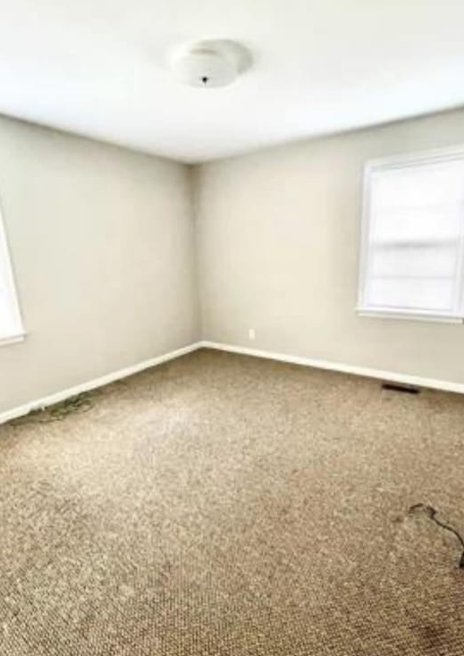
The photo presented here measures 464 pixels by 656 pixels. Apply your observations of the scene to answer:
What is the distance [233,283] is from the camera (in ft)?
14.5

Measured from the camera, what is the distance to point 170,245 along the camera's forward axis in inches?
169

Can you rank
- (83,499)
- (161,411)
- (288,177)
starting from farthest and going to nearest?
(288,177) > (161,411) > (83,499)

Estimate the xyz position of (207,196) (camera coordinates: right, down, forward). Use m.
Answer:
(-0.29, -1.58, 4.38)

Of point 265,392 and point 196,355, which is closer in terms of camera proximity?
point 265,392

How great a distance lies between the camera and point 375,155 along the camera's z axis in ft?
10.8

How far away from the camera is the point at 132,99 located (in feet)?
8.18

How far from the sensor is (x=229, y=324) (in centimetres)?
461

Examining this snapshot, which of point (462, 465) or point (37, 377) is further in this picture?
point (37, 377)

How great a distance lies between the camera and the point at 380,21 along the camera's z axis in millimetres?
1720

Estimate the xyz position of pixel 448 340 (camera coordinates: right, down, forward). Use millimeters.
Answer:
(1891, 115, 3213)

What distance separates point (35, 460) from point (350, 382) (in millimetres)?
2748

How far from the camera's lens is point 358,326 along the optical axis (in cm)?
366

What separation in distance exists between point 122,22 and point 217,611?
8.23 ft

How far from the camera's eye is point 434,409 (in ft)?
9.62

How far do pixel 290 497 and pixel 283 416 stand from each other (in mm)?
954

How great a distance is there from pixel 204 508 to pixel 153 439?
2.77 ft

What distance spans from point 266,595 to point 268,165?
12.2ft

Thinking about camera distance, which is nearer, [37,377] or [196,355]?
[37,377]

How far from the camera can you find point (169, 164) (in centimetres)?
416

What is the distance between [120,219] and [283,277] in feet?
5.96

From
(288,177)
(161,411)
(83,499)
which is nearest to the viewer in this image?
(83,499)

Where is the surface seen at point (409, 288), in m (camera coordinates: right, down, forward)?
(1.62, -0.36, 3.34)
